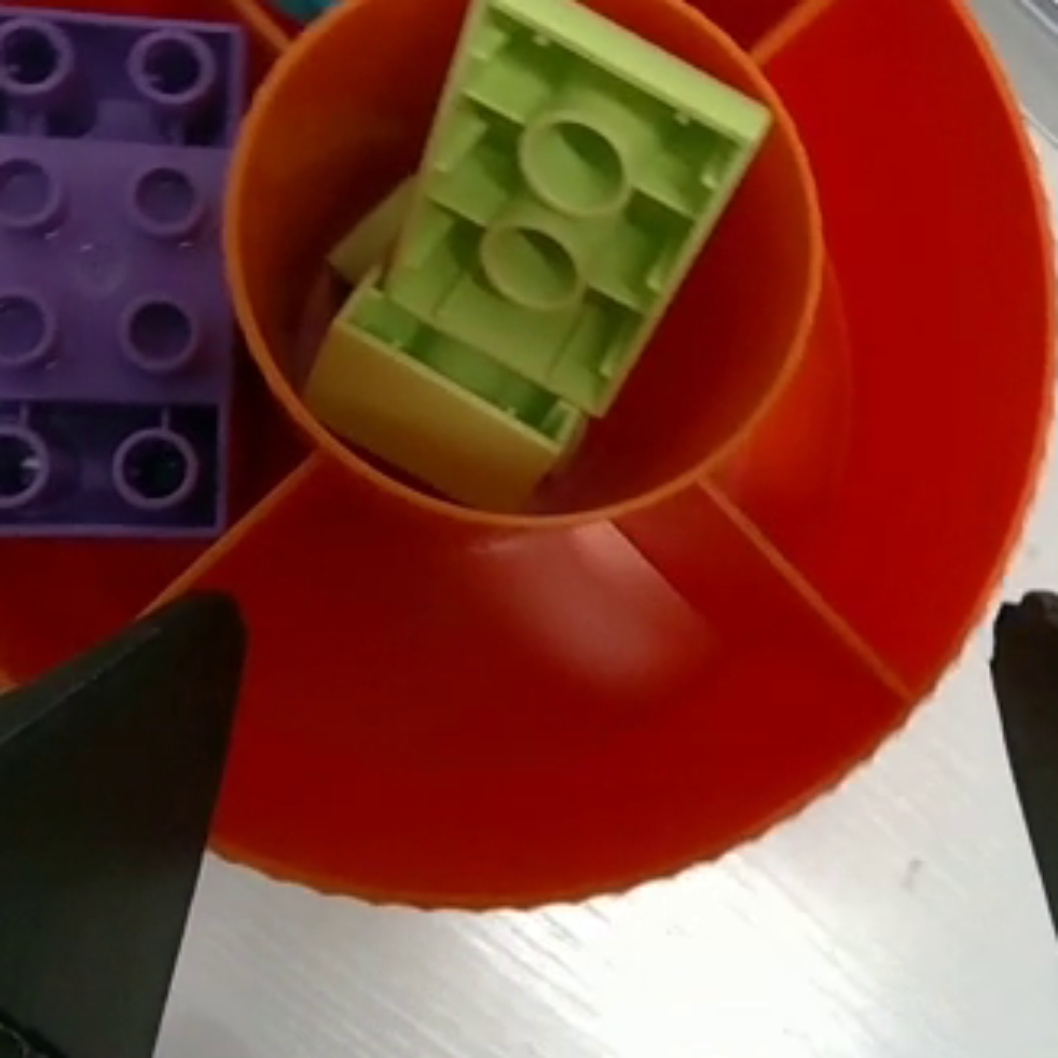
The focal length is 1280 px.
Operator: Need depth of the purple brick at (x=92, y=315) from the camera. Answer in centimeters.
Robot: 14.7 centimeters, roughly.
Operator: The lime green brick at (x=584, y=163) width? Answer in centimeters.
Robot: Around 3.0 centimeters, I'd say.
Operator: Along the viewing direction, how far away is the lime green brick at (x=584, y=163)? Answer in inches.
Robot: Looks like 5.2 inches.
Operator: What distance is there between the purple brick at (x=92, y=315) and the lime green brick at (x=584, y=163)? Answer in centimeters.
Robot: I'd say 6.1 centimeters.
